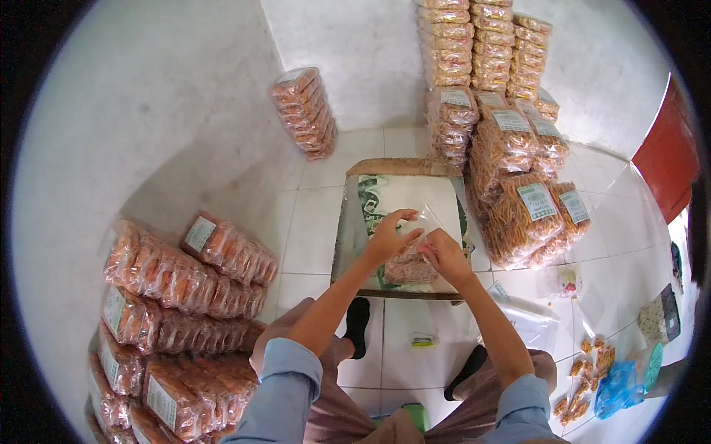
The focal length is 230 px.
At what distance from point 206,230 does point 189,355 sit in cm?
37.0

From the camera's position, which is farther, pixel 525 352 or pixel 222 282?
pixel 222 282

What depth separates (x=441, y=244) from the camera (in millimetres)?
369

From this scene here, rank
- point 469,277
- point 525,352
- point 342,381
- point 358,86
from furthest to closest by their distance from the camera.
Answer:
point 358,86
point 342,381
point 469,277
point 525,352

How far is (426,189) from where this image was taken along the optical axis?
0.699m

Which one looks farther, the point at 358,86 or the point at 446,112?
the point at 358,86

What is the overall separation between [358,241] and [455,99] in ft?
1.822

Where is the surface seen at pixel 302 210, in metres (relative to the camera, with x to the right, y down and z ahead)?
(-0.242, -0.089, 0.963)

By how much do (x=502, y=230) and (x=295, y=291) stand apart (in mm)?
753

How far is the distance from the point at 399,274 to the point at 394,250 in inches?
5.46

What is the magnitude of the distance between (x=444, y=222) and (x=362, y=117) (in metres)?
0.766

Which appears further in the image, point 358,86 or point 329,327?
point 358,86

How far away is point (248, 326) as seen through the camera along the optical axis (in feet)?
2.326

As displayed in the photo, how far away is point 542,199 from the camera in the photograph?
44.9cm

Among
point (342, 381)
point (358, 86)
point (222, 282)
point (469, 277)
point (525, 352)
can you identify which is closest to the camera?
point (525, 352)

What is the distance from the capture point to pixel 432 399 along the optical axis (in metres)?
0.550

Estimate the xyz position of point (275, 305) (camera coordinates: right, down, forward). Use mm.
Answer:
(-316, 285, 794)

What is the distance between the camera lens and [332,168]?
1077 mm

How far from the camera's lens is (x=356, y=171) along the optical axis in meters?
0.746

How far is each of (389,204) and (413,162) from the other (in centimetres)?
15.7

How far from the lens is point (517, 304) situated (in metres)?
0.635

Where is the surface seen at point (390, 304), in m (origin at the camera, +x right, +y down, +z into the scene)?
(0.106, 0.250, 0.735)

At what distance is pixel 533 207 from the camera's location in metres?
0.453
